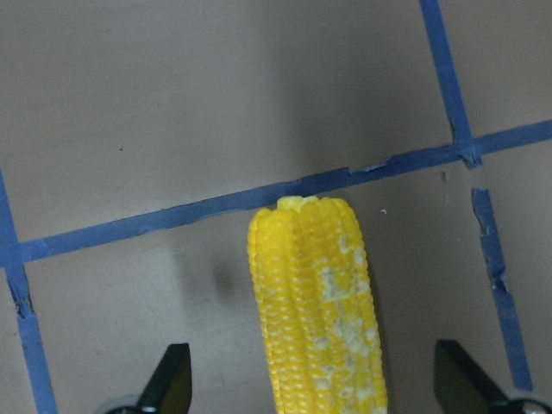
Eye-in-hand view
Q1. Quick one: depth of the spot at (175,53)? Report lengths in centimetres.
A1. 20.1cm

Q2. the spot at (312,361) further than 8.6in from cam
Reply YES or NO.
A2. NO

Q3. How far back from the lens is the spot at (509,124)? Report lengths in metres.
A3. 0.207m

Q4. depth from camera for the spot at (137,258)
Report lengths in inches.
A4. 7.9in

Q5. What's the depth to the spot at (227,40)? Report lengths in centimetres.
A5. 20.2cm

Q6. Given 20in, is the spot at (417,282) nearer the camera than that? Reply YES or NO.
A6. YES

